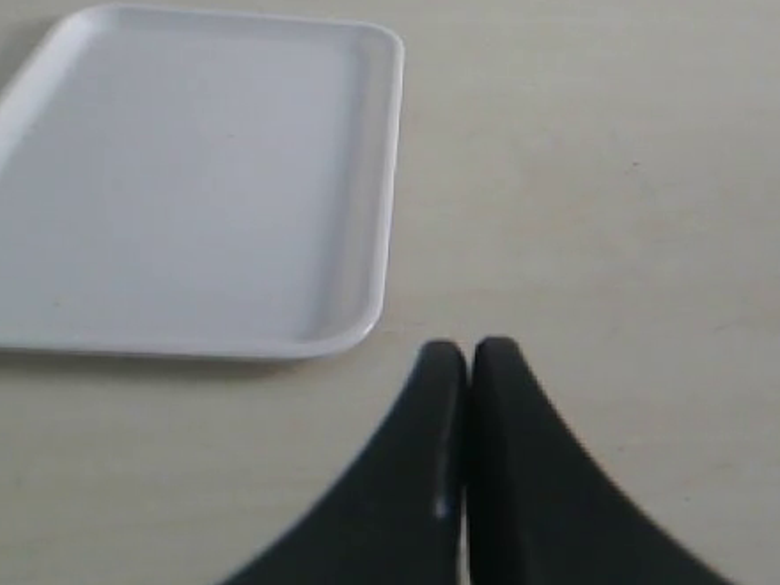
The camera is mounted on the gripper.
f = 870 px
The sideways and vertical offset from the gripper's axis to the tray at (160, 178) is 14.6 centimetres left and 7.8 centimetres down.
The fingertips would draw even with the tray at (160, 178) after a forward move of 28.9 centimetres.
